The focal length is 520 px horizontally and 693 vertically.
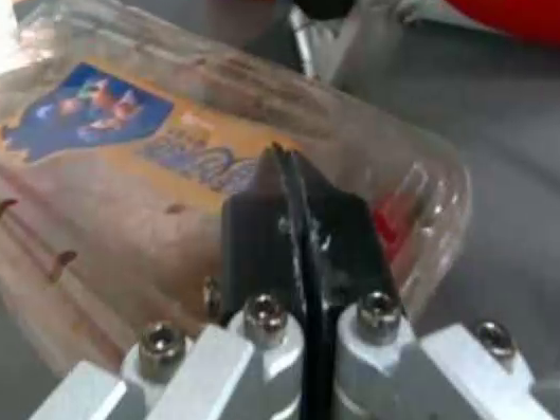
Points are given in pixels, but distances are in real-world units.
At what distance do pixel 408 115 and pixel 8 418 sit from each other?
18.1cm

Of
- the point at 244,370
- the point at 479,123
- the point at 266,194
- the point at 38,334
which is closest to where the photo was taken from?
the point at 244,370

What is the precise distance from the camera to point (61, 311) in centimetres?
16.4

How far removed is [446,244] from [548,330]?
0.038 metres

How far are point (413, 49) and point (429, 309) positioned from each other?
140 millimetres

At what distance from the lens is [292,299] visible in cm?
10.3

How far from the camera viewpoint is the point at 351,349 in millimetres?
94

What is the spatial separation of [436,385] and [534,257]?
0.366ft

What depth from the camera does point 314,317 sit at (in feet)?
0.347

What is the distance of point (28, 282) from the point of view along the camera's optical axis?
0.171 metres

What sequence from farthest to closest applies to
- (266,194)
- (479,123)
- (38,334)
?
(479,123) → (38,334) → (266,194)

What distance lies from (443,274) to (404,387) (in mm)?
94

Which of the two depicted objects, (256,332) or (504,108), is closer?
(256,332)

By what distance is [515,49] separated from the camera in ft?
0.882

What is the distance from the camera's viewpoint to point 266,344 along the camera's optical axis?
0.308ft

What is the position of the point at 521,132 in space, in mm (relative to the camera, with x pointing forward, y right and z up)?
(222, 100, 24)

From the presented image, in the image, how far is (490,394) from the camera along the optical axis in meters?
0.076

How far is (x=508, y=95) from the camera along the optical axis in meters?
0.241

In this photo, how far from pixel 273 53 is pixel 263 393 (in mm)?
215

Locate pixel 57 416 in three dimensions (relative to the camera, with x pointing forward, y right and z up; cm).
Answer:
(7.4, -3.3, -2.3)

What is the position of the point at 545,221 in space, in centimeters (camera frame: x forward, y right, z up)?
(18.7, 9.2, -0.3)

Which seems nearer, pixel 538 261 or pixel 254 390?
pixel 254 390

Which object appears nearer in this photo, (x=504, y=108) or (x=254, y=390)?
(x=254, y=390)
